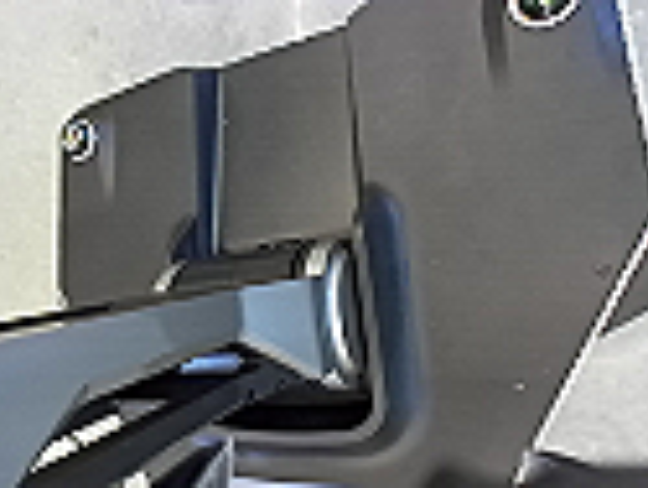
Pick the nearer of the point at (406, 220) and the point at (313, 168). That's the point at (406, 220).
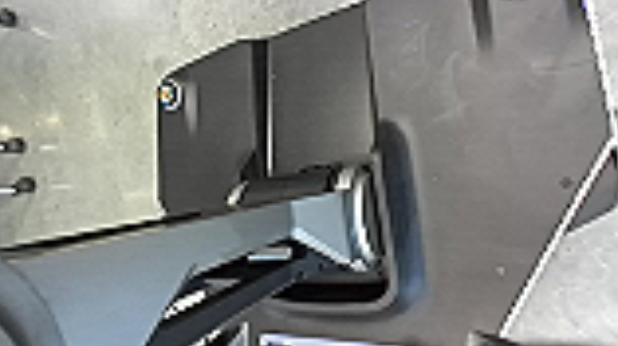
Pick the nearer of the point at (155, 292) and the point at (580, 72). That's the point at (155, 292).
